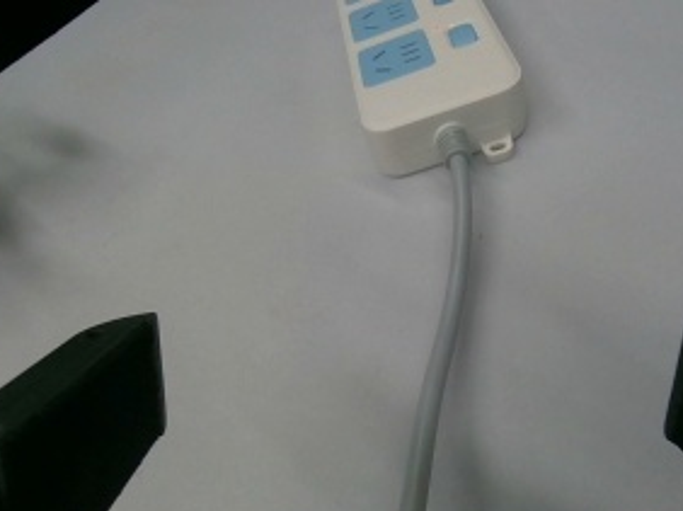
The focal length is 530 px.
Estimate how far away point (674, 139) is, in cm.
20.4
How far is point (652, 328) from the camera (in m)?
0.17
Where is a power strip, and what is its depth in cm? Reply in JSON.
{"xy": [434, 64], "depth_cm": 23.6}
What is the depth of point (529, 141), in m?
0.23
